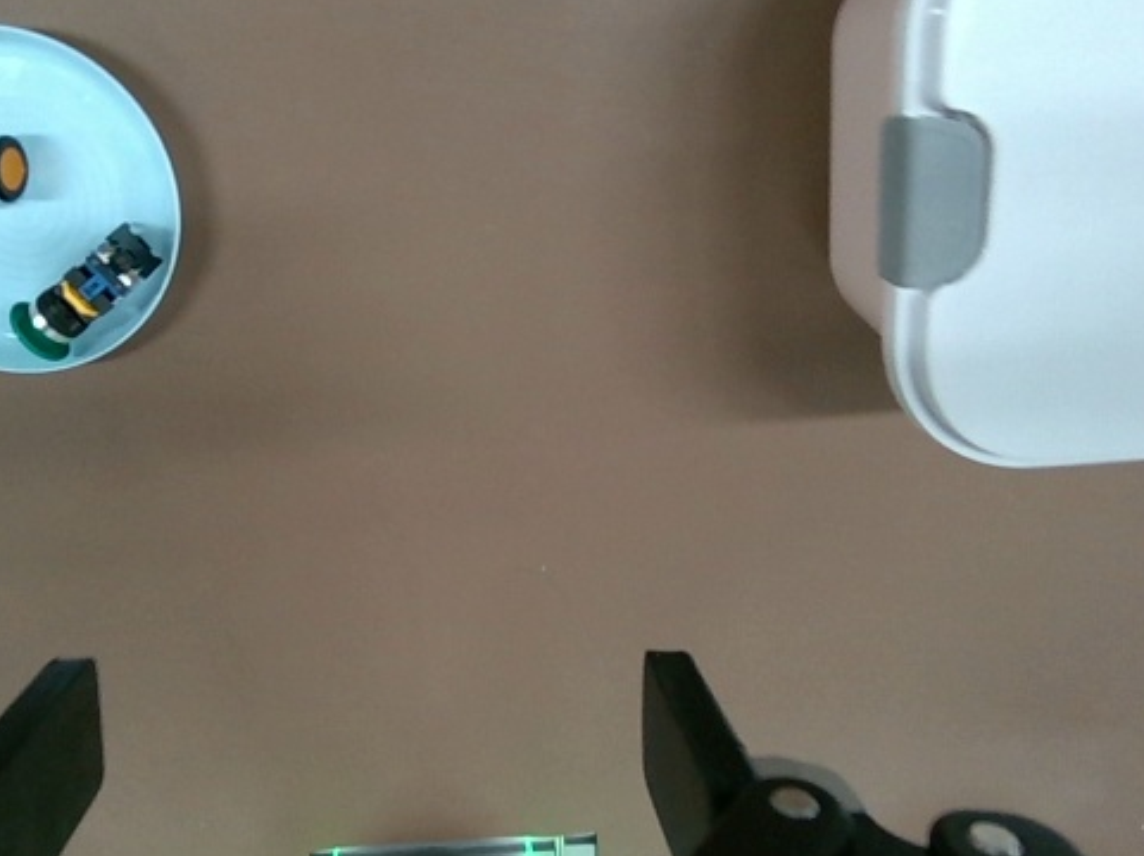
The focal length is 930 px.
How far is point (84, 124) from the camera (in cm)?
48.5
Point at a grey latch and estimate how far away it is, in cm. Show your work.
Position in the image: (933, 217)
Endpoints: (934, 117), (934, 286)
Span in the image = 286 - 117 = 169 px
Actual span: about 6.3 cm
Distance from the camera = focal length * actual span / span in the image = 930 * 6.3 / 169 = 34.7 cm
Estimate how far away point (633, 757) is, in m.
0.604
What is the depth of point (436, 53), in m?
0.474
